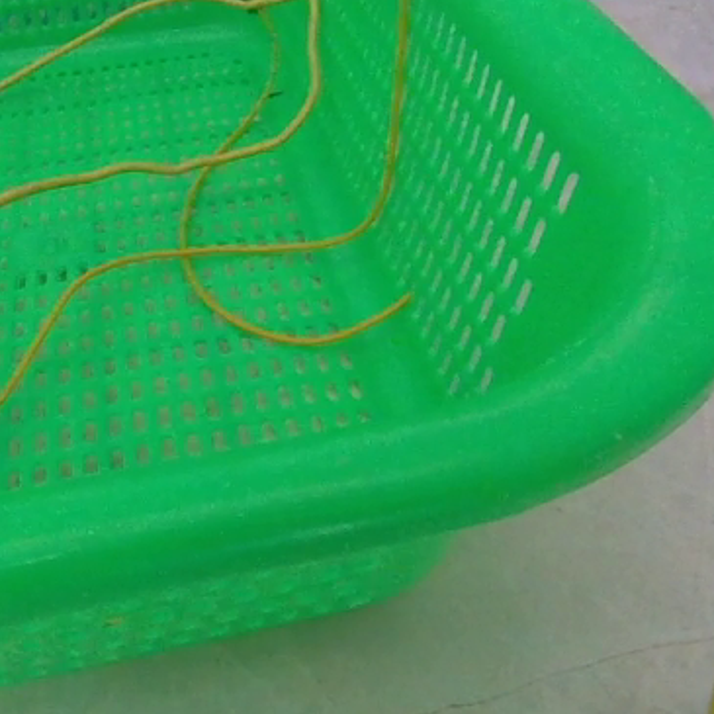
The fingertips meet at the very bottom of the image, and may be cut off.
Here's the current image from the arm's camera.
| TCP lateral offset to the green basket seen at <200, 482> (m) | 0.013 left |
